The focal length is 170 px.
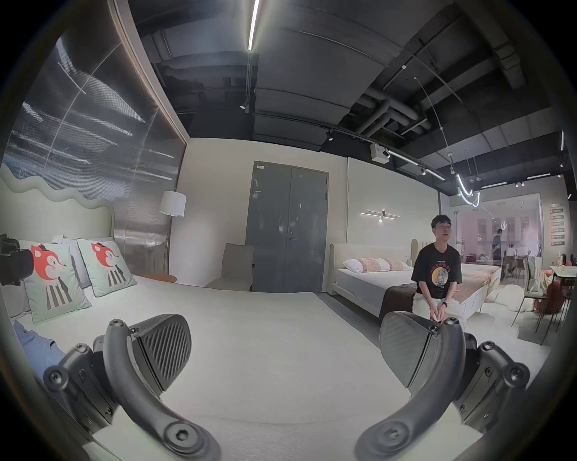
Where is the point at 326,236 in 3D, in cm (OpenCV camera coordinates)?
(71.1, 8.6, 312.5)

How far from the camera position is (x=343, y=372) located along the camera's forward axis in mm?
427

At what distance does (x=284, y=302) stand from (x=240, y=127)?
3.211 m

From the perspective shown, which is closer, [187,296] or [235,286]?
[187,296]

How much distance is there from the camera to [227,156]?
2808 millimetres

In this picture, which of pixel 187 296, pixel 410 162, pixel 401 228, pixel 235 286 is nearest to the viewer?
pixel 187 296

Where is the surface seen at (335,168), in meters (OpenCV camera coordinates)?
(0.958, -1.283, 3.232)

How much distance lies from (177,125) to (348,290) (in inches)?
148.58

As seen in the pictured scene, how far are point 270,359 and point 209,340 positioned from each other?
261 mm

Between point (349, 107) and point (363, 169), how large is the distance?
1.734 metres

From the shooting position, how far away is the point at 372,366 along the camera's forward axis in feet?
1.436

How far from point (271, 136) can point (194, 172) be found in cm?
155.6

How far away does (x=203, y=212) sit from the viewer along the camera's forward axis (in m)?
2.678

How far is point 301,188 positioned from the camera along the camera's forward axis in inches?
120.70

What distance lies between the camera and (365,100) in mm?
2308

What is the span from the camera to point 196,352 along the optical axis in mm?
454

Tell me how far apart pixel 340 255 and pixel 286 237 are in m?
1.007

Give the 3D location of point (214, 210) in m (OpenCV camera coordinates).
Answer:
(-1.255, -0.356, 2.721)

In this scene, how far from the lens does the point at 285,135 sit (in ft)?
9.033

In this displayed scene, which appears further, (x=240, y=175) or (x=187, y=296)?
(x=240, y=175)

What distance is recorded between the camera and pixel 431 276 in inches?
41.66

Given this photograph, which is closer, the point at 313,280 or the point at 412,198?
the point at 313,280

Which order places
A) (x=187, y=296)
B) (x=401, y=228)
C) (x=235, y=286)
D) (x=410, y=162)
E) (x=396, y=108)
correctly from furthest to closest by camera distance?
(x=401, y=228)
(x=410, y=162)
(x=396, y=108)
(x=235, y=286)
(x=187, y=296)
